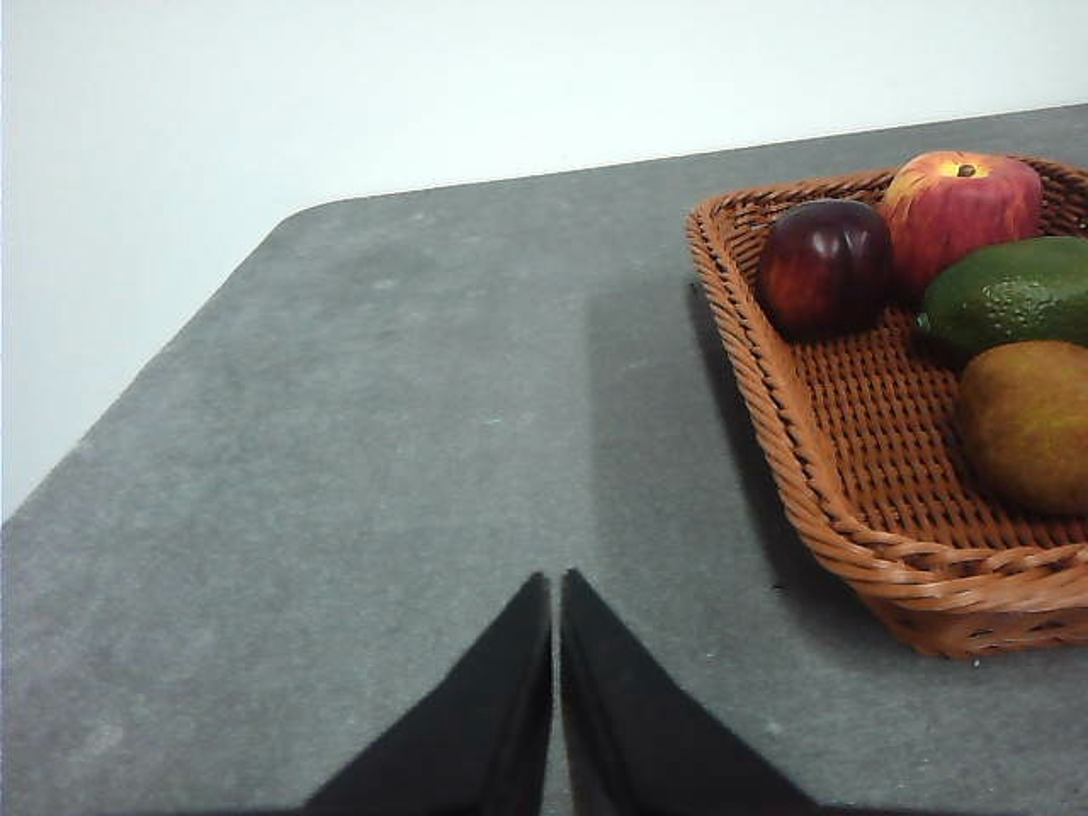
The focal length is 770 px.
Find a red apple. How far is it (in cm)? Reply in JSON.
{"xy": [959, 204], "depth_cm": 34.2}
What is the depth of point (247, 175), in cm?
70.0
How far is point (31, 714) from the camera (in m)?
0.26
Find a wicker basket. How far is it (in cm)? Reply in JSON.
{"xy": [816, 493], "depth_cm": 21.5}
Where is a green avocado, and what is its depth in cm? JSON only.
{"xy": [1012, 293], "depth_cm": 30.6}
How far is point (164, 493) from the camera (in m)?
0.36
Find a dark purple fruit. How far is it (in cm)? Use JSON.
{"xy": [823, 262], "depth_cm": 34.4}
